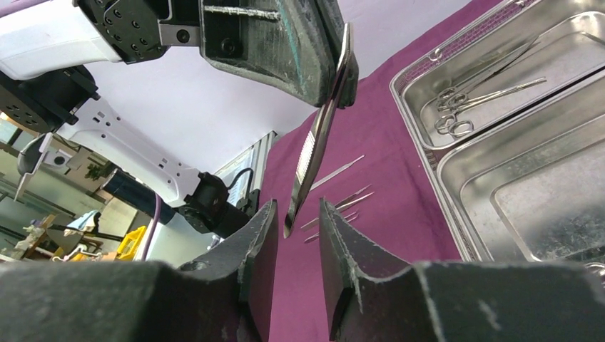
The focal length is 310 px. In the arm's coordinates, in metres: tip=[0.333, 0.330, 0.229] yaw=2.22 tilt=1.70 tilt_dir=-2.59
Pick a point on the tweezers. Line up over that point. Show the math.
Tweezers: at (314, 147)
Spot straight below the gripper: (454, 339)
Error right in the image ≈ 0.034 m, ignoring height (the point only appears left of the landing spot because of the viewpoint)
Error up in the image ≈ -0.016 m, ignoring height (the point only appears above the landing spot because of the viewpoint)
Image right, in the arm's axes = (cos(yaw), sin(yaw)) = (cos(2.22), sin(2.22)) = (-0.605, 0.797)
Image up, in the arm's axes = (-sin(yaw), cos(yaw)) = (-0.797, -0.605)
Move = error right × image right + error up × image up = 0.034 × (-0.605, 0.797) + (-0.016) × (-0.797, -0.605) = (-0.008, 0.037) m
Target = tip + move = (0.333, 0.330) + (-0.008, 0.037) = (0.325, 0.367) m
Distance to move = √((-0.008)² + 0.037²) = 0.038 m
Lined up to begin with (within 0.02 m)? 0.038 ≥ 0.02, so no
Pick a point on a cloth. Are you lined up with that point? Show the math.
Cloth: at (399, 221)
Spot straight below the gripper: (454, 339)
Error right in the image ≈ -0.018 m
Error up in the image ≈ 0.140 m
Image right, in the arm's axes = (cos(yaw), sin(yaw)) = (cos(2.22), sin(2.22)) = (-0.605, 0.797)
Image up, in the arm's axes = (-sin(yaw), cos(yaw)) = (-0.797, -0.605)
Move = error right × image right + error up × image up = -0.018 × (-0.605, 0.797) + 0.140 × (-0.797, -0.605) = (-0.101, -0.099) m
Target = tip + move = (0.333, 0.330) + (-0.101, -0.099) = (0.232, 0.231) m
Distance to move = √((-0.101)² + (-0.099)²) = 0.141 m
Lined up (within 0.02 m)? 0.141 ≥ 0.02, so no
